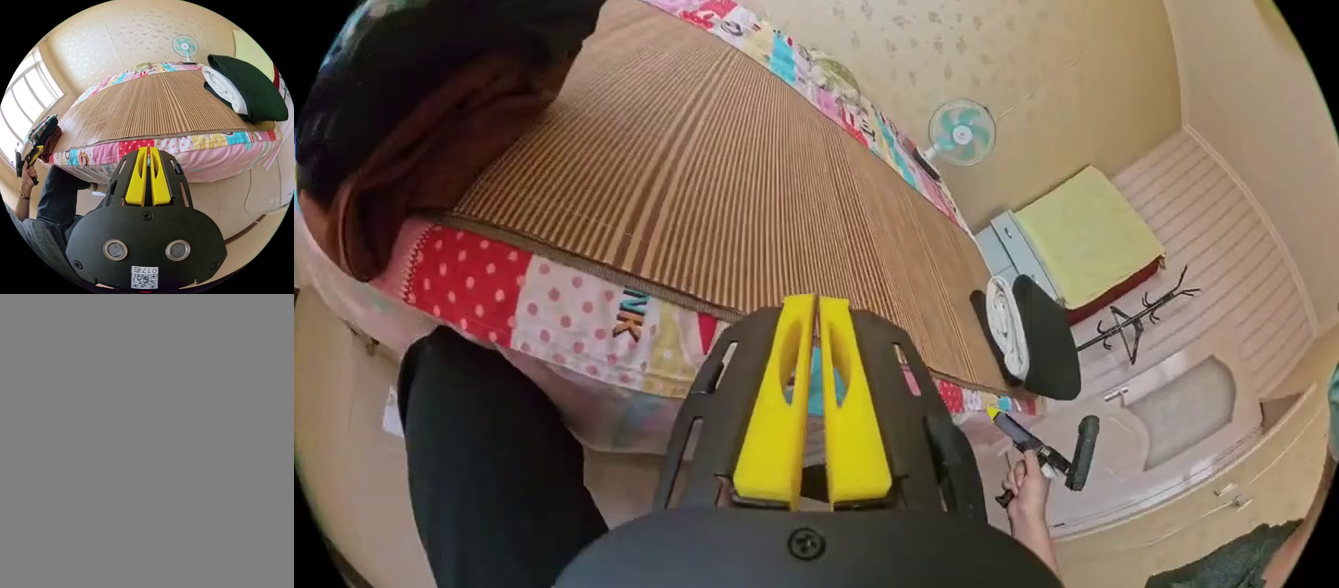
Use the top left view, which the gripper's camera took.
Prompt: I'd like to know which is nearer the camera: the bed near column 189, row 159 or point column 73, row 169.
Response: bed near column 189, row 159

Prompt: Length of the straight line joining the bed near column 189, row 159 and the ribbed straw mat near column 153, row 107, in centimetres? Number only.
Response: 27.0

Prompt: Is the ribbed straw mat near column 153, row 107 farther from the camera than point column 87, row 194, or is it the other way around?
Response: point column 87, row 194

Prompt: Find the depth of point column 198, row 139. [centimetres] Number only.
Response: 22.9

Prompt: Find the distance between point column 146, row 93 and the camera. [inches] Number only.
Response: 17.7

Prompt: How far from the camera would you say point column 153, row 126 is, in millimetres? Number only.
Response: 291

